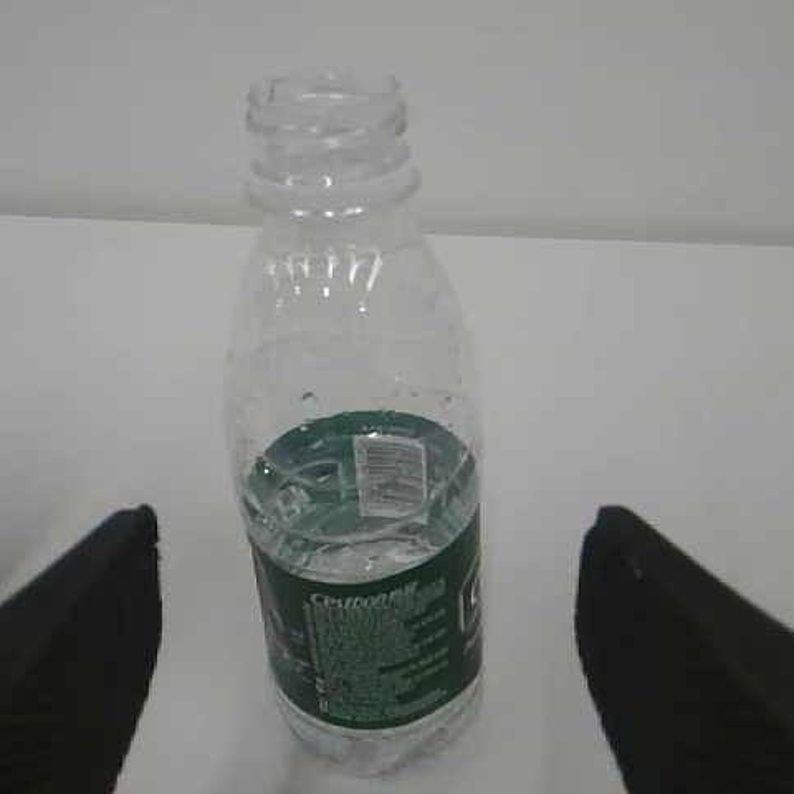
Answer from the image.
Input: Looking through the gripper camera, what's the vertical distance between the gripper's aim line and the green label?
a. 6.5 cm up
b. 6.5 cm down
Output: b
Input: Determine the left-right offset of the green label from the fingertips.
Output: 0.1 cm to the right
Input: What's the spacing between the jaw tips and the bottle?
a. 3.5 cm
b. 2.0 cm
c. 10.8 cm
d. 6.1 cm
Output: d
Input: What is the depth gap between the gripper fingertips and the green label, along the approach direction only?
a. 4.5 cm
b. 2.5 cm
Output: a
